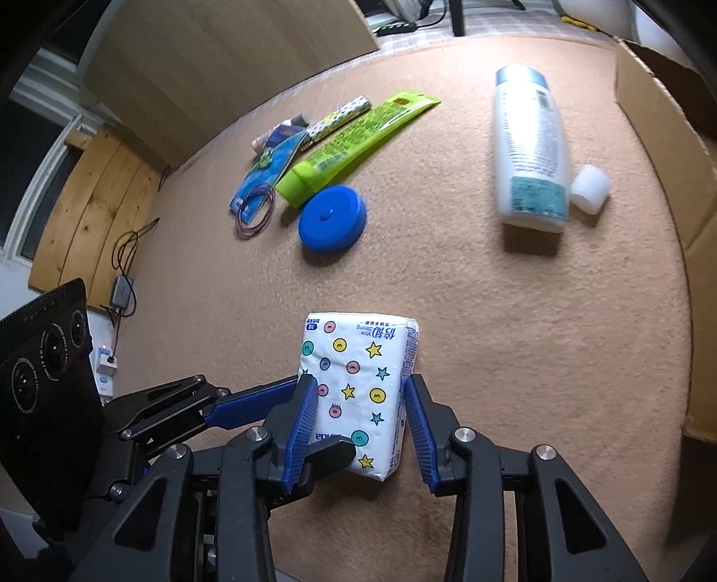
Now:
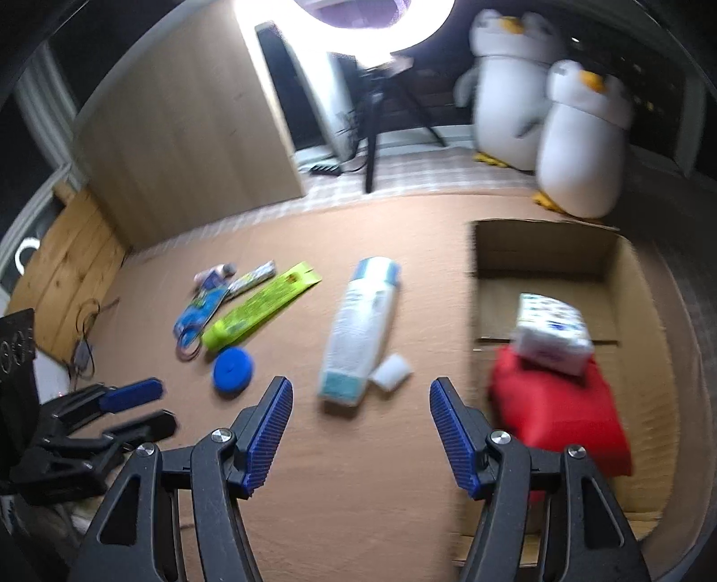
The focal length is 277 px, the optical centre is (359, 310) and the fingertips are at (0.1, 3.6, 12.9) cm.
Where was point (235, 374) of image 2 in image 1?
[336, 222]
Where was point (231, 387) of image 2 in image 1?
[332, 243]
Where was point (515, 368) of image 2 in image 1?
out of view
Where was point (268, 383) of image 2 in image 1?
[395, 225]
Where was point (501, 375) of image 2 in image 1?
out of view
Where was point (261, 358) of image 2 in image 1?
[376, 196]
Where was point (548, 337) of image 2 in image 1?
out of view
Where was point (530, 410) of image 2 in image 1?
out of view
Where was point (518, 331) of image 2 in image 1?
out of view
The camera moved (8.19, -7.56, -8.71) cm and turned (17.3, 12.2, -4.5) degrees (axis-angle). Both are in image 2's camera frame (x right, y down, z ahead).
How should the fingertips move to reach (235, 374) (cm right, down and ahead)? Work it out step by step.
Same point in image 1: (336, 222)
Lens distortion: too large to triangulate
Depth by eye ≈ 26.6 cm
Right of the camera ≈ -13.1 cm
Down from the camera ≈ 6.8 cm
From the fingertips = (right, down, depth) − fingertips = (-13.1, 6.8, 26.6) − (0.1, 3.6, 12.9) = (-13.2, 3.2, 13.7) cm
Is that point where the fingertips would close? no
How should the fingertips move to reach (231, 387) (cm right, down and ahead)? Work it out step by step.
Same point in image 1: (332, 243)
Lens distortion: too large to triangulate
Depth by eye ≈ 25.9 cm
Right of the camera ≈ -13.4 cm
Down from the camera ≈ 8.1 cm
From the fingertips = (right, down, depth) − fingertips = (-13.4, 8.1, 25.9) − (0.1, 3.6, 12.9) = (-13.5, 4.5, 13.0) cm
Is that point where the fingertips would close? no
